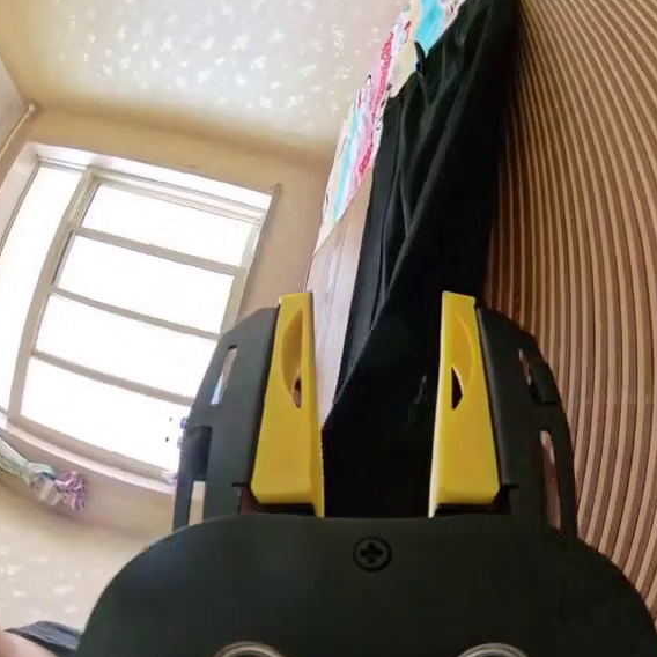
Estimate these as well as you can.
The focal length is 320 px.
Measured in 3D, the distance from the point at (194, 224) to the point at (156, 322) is 76 centimeters.
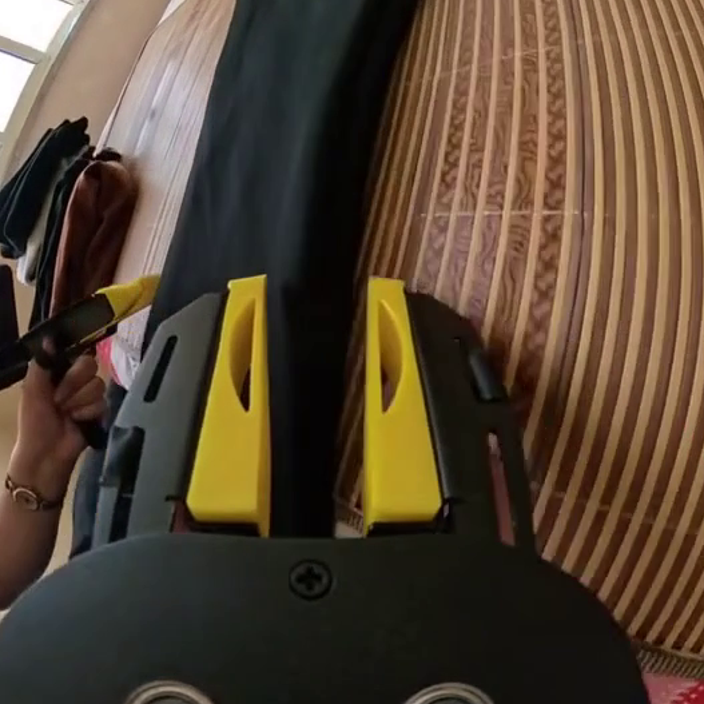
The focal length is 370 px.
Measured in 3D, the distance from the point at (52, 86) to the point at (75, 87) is 11 centimeters.
